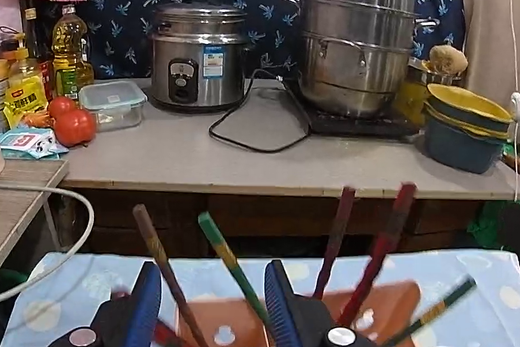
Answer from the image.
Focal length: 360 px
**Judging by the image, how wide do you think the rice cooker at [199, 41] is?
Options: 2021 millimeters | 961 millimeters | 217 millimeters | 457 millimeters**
217 millimeters

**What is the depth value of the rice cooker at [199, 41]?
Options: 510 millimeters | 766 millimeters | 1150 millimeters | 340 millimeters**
766 millimeters

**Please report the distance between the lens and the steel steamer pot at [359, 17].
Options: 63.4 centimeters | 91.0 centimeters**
63.4 centimeters

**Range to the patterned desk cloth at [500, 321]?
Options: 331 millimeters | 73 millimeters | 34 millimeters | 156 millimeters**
331 millimeters

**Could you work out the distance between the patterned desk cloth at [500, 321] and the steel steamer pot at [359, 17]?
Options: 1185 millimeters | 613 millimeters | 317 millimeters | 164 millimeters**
613 millimeters

